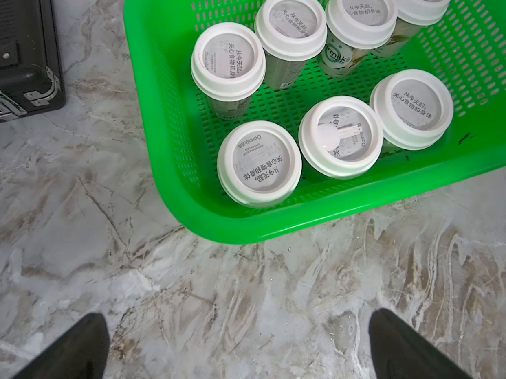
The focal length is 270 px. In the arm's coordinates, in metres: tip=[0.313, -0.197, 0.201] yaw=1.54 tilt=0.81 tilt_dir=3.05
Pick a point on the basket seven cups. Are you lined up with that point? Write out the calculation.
Basket seven cups: pixel (258, 163)
Where the gripper would land if lowered vertically: (224, 289)
Gap right in the picture ~ 0.026 m
Gap up in the picture ~ 0.097 m
Picture right, in the arm's axes = (cos(yaw), sin(yaw)) = (cos(1.54), sin(1.54)) = (0.031, 1.000)
Picture up, in the arm's axes = (-sin(yaw), cos(yaw)) = (-1.000, 0.031)
Move = gap right * picture right + gap up * picture up = 0.026 * (0.031, 1.000) + 0.097 * (-1.000, 0.031) = (-0.096, 0.029) m
New position = tip + move = (0.313, -0.197) + (-0.096, 0.029) = (0.217, -0.168) m
Length of the move = sqrt((-0.096)**2 + 0.029**2) = 0.100 m
Lined up (within 0.02 m)? 0.100 >= 0.02, so no
